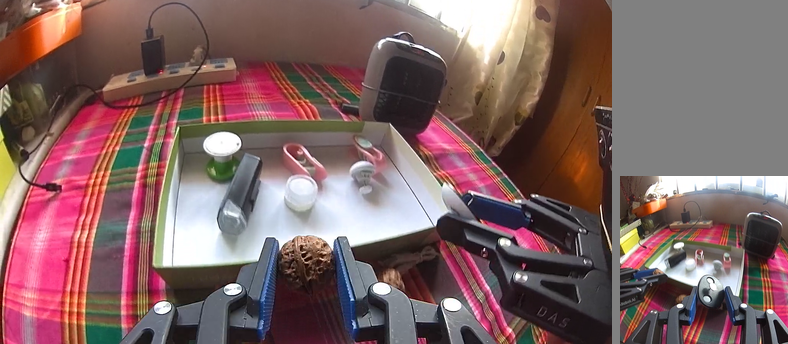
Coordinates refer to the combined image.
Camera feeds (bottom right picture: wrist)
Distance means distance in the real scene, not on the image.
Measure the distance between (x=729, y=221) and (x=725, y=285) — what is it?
439 millimetres

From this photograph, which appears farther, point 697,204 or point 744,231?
point 697,204

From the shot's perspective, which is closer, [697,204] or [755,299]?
[755,299]

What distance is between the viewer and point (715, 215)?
1.659ft

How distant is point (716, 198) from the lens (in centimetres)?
43.6

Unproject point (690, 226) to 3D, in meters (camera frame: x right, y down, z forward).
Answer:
(-0.073, -0.184, 0.463)

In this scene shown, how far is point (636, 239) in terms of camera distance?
0.43m

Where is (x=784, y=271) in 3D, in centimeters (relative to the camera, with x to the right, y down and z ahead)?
(25.0, 3.1, 19.4)

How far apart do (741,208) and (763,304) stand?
48.9 centimetres

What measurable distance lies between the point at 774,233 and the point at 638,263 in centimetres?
45.7

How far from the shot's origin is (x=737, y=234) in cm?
38.1

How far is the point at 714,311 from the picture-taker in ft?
0.48

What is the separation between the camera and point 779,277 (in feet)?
0.60

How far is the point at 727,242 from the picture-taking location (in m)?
0.33

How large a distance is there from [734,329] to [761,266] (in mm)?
188

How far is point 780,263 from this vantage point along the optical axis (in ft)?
0.73

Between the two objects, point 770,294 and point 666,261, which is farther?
point 666,261
